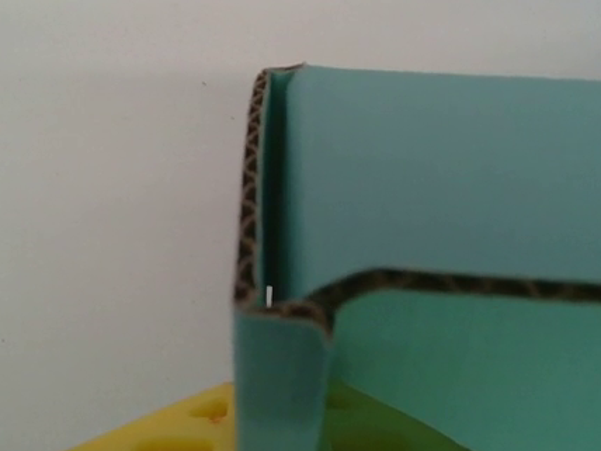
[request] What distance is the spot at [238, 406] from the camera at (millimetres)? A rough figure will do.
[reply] 81 mm
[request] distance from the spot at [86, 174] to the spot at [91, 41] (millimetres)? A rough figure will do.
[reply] 79 mm
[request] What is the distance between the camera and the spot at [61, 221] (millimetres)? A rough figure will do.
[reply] 224 mm
